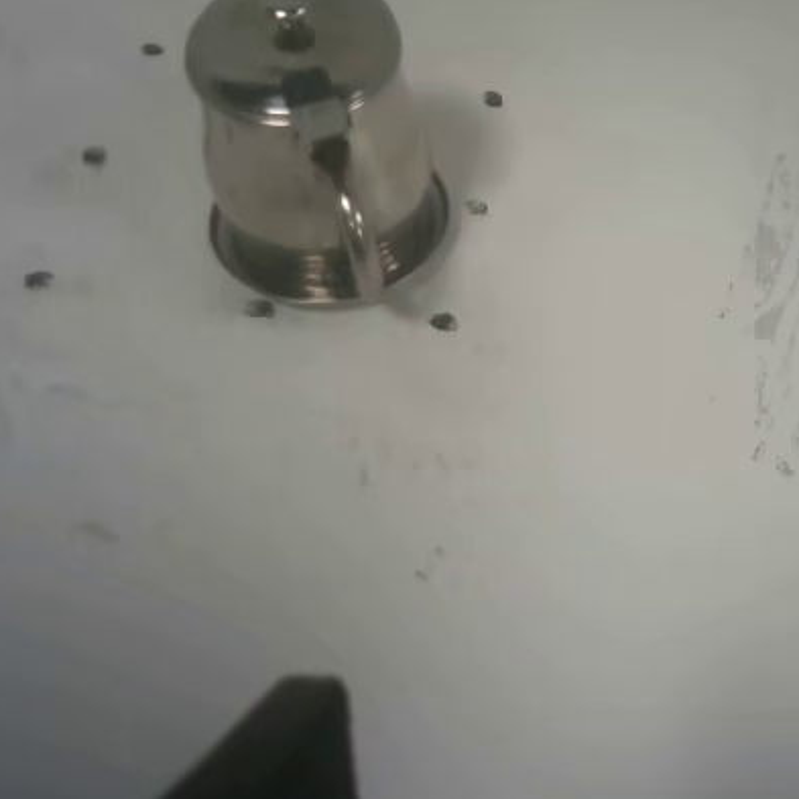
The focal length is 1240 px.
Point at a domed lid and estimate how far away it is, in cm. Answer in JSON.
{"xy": [283, 23], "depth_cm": 41.8}
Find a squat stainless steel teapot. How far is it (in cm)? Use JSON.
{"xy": [328, 192], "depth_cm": 42.8}
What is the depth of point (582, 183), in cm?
51.4
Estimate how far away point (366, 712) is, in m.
0.38
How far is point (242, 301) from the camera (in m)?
0.47
